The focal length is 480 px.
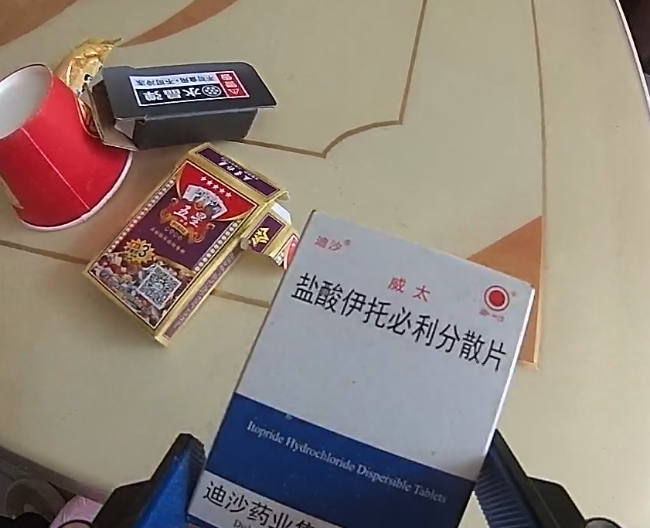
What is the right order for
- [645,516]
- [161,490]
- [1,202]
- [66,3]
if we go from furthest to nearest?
[66,3] > [1,202] > [645,516] > [161,490]

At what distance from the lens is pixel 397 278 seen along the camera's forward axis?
0.11 metres

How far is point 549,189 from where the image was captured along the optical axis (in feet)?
0.93

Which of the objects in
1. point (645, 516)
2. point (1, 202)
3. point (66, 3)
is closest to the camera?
point (645, 516)

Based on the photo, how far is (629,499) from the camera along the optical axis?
202mm

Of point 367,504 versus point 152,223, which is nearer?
point 367,504

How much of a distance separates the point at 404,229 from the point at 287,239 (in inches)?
2.68

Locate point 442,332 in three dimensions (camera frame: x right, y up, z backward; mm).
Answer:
(27, -15, -105)

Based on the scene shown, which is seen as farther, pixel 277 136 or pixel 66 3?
pixel 66 3

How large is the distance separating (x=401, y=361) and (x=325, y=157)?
0.20m

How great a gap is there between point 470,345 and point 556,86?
1.017 feet

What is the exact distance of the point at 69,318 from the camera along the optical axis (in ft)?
0.78

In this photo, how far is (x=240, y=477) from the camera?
0.318 feet

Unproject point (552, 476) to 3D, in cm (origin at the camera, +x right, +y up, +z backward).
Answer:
(11.9, -10.9, -21.0)

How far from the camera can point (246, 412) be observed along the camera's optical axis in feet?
0.33

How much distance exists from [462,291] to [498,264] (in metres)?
0.17

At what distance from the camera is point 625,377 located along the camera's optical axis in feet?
0.76

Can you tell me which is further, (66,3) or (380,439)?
(66,3)

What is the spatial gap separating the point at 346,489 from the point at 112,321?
0.19m

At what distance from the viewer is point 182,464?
0.09 m

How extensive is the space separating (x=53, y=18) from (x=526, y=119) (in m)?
0.42

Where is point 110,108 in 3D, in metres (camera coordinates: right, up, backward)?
(-0.116, 0.087, -0.230)

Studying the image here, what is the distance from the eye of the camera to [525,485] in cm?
8.1
